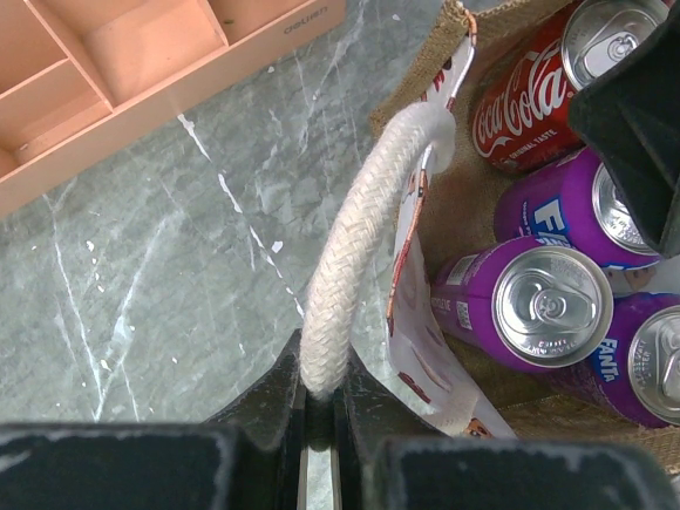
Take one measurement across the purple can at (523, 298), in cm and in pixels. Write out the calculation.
Real span ≈ 6.0 cm
Edge pixels: (492, 355), (558, 239)
Span in the image = √((558 − 492)² + (355 − 239)²) = 133 px
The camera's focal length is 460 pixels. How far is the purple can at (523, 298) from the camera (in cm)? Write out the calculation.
Depth = focal length × real span ÷ span in the image = 460 × 6.0 ÷ 133 = 20.8 cm
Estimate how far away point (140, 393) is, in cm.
31.6
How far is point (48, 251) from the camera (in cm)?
31.4
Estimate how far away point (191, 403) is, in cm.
31.6
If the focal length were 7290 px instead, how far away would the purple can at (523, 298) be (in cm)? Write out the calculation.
Depth = focal length × real span ÷ span in the image = 7290 × 6.0 ÷ 133 = 328.9 cm
